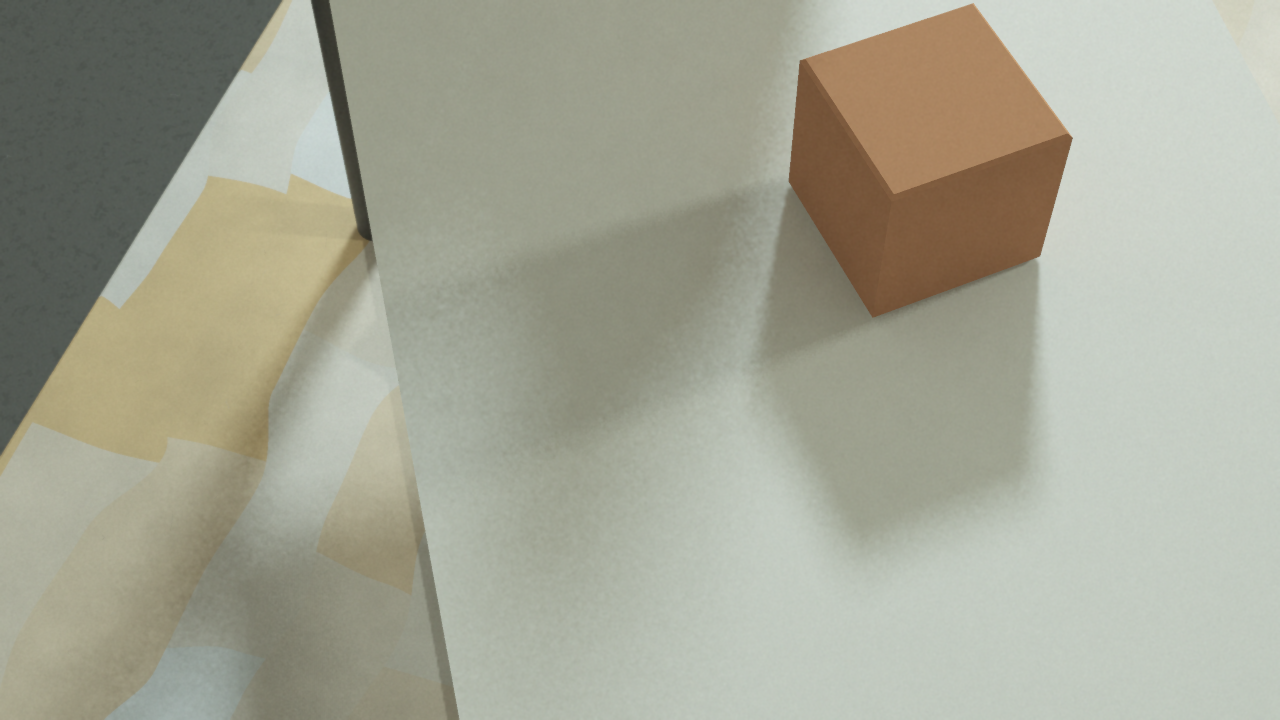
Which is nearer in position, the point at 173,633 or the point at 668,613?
the point at 668,613

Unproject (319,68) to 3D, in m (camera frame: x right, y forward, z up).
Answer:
(-0.158, 0.945, 0.144)

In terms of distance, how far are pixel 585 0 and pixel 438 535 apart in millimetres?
145

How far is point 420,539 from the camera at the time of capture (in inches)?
31.36

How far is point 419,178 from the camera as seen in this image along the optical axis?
0.421 m

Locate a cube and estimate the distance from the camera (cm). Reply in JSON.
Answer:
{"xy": [925, 158], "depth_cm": 37.1}

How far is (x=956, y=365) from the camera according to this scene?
392mm

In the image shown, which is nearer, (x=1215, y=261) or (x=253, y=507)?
(x=1215, y=261)

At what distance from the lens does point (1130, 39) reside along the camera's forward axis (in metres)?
0.443

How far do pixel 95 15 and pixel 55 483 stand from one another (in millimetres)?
1138

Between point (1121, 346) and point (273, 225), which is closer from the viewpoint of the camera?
point (1121, 346)

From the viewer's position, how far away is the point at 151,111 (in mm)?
1778

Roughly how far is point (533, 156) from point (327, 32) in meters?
0.373

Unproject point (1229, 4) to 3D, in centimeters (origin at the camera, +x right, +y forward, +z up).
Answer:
(29.7, 96.7, 17.9)

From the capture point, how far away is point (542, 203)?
0.416 meters

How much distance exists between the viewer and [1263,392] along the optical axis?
1.273 feet

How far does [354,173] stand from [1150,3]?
1.529ft

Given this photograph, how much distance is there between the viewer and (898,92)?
0.381 m
